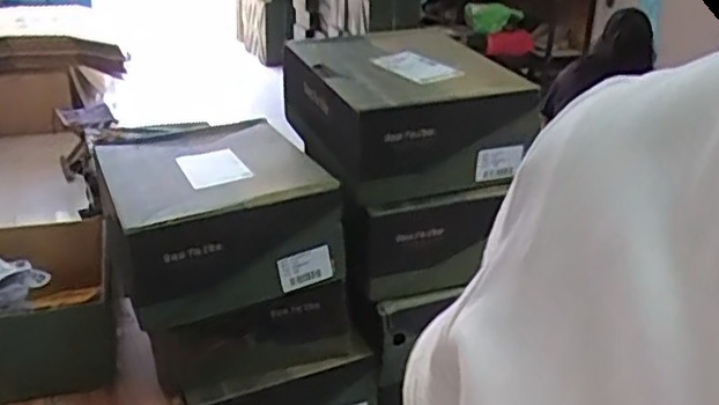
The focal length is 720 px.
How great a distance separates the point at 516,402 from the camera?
0.234 metres

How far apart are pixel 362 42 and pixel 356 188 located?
33.7 cm

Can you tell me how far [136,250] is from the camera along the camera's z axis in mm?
778

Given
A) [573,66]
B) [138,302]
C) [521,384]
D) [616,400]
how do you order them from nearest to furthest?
[616,400], [521,384], [138,302], [573,66]

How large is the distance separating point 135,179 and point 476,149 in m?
0.432

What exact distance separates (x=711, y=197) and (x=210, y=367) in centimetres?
77.4

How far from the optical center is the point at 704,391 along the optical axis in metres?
0.189

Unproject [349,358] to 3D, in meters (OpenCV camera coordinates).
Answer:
(-0.013, 0.209, 0.974)

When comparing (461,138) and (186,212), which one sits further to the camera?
(461,138)

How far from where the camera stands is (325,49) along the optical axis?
3.468 ft

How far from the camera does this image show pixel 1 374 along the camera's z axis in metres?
0.942

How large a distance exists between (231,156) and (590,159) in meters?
0.753

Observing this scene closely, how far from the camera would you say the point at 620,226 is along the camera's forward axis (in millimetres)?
229

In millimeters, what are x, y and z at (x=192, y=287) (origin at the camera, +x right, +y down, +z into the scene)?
(-190, 96, 821)

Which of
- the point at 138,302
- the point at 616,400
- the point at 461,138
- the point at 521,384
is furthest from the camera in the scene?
the point at 461,138

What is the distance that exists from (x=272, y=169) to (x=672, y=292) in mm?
749

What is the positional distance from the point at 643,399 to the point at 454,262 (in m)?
0.750

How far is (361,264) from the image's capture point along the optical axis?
0.912m

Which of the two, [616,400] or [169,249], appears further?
[169,249]

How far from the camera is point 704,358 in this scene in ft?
0.630

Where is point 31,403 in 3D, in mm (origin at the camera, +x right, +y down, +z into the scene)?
(-413, 253, 912)

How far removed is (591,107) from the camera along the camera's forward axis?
0.895 ft
